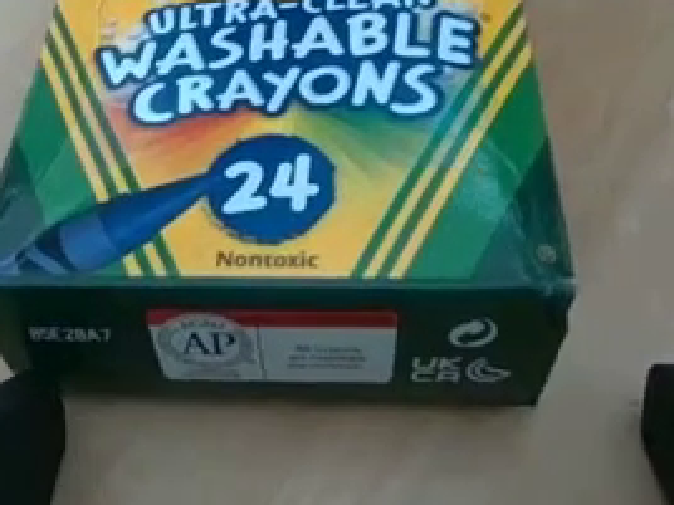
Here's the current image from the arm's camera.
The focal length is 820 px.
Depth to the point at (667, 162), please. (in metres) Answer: About 0.138 m
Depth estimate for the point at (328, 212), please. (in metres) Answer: About 0.098 m
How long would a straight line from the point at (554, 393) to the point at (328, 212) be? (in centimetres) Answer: About 4.4 cm
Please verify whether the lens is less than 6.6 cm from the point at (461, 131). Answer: Nope
